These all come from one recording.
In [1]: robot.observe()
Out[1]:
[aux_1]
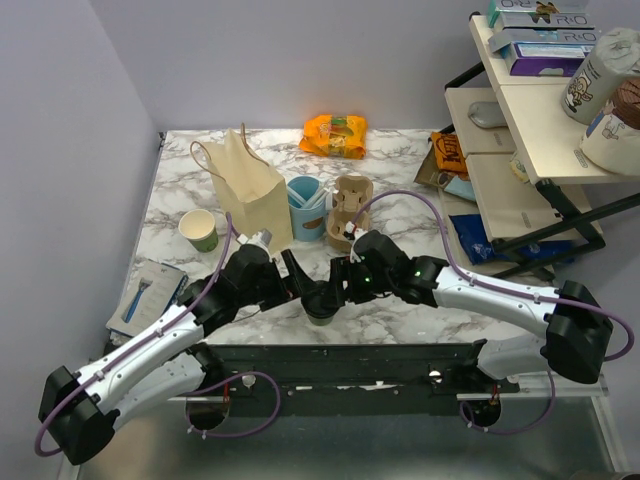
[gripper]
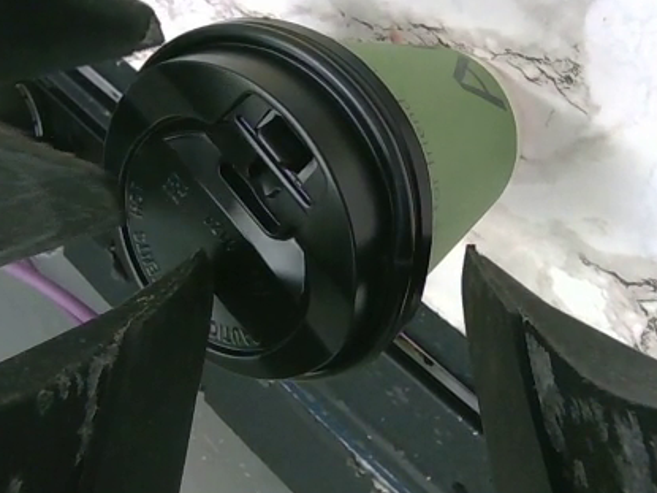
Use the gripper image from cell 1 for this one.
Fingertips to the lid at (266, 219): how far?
It's 0.026 m.
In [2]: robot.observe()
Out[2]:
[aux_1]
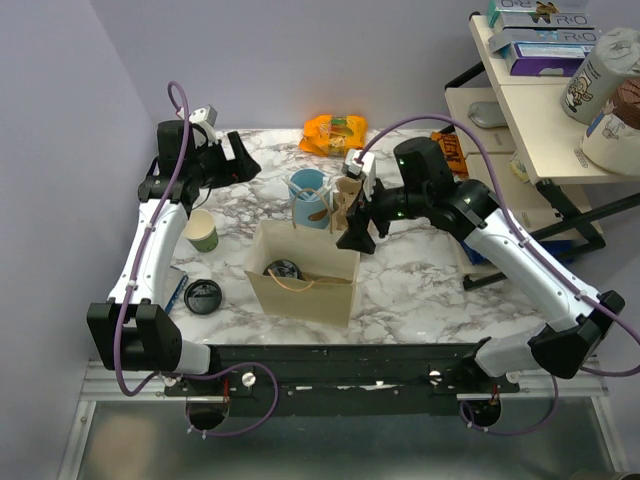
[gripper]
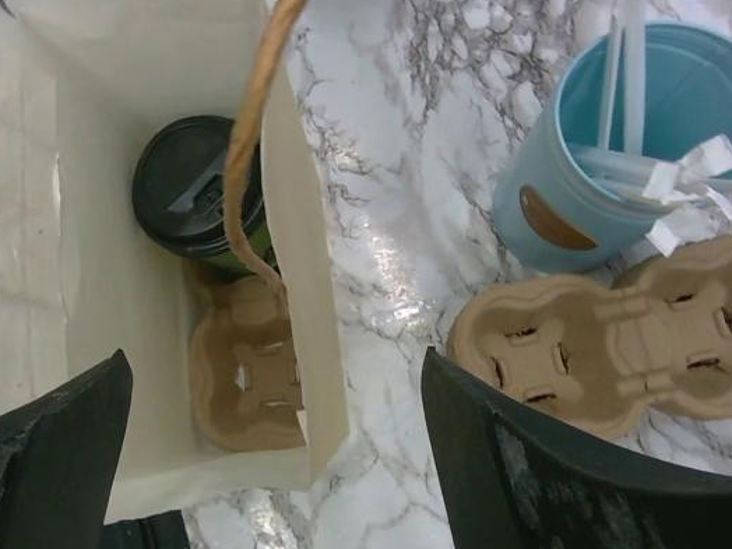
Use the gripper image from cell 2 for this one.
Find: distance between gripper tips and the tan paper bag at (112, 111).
Around 0.223 m to the tan paper bag at (112, 111).
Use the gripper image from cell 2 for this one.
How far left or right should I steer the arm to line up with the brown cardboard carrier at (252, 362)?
0.029 m to the left or so.
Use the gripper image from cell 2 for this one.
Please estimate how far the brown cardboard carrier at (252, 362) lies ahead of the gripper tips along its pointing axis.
0.161 m from the fingertips.
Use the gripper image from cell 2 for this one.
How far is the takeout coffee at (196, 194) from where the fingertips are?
approx 0.199 m
